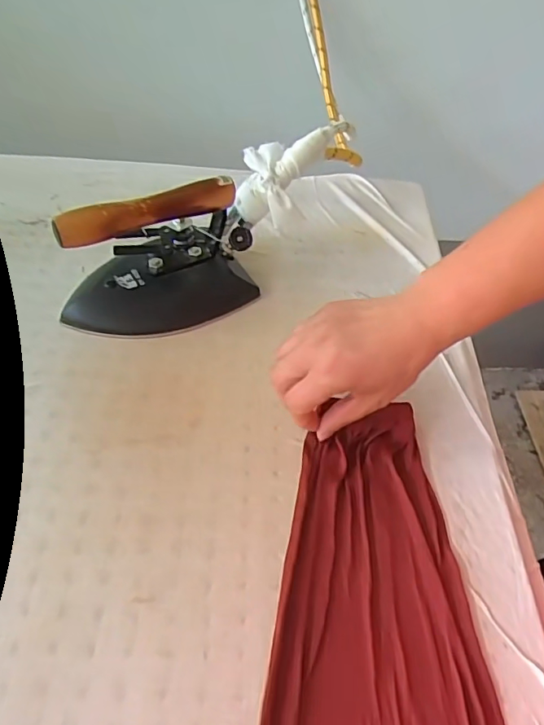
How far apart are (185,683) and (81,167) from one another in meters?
0.601

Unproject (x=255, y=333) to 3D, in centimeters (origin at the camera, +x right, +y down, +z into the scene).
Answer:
(-1.7, -3.0, 52.9)

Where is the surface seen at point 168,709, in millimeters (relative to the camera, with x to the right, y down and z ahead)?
(-65, 217, 324)

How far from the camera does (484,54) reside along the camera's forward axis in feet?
3.207

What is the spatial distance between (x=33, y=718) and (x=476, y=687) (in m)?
0.281

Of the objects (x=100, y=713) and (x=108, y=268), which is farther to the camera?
(x=108, y=268)

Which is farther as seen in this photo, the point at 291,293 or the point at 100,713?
the point at 291,293

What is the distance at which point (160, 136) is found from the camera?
46.88 inches

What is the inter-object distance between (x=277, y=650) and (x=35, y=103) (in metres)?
1.128

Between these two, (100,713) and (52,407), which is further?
(52,407)

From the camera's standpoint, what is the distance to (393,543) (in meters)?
0.392

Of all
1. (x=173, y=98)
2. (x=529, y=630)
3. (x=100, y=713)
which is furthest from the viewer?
(x=173, y=98)

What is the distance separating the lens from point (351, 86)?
100.3 centimetres

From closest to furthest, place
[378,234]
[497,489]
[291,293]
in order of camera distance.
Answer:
[497,489]
[291,293]
[378,234]

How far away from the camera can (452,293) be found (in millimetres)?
365

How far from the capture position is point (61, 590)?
1.193ft

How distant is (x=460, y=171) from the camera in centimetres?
123.1

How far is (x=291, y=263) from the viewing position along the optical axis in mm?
605

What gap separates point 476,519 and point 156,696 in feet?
0.890

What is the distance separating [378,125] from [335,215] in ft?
1.792

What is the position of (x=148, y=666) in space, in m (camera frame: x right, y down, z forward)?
(-0.081, 0.199, 0.338)

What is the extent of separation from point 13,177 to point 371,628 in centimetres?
64.0

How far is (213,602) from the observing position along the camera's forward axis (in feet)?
1.203
